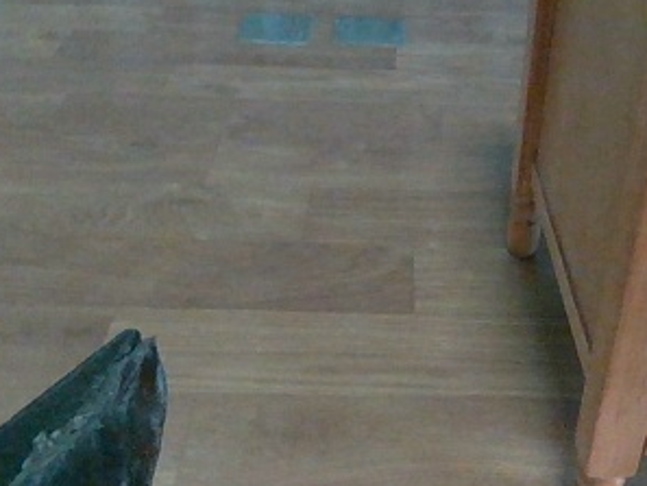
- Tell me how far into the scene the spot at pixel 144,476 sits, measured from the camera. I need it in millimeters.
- 98 millimeters.
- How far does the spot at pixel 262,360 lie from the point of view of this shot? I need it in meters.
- 0.856 meters.
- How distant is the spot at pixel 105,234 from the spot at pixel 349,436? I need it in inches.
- 16.4 inches.
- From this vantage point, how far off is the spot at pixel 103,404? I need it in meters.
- 0.086 meters.
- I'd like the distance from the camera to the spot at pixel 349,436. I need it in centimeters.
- 77.4 centimeters.
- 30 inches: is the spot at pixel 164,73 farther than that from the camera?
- Yes.
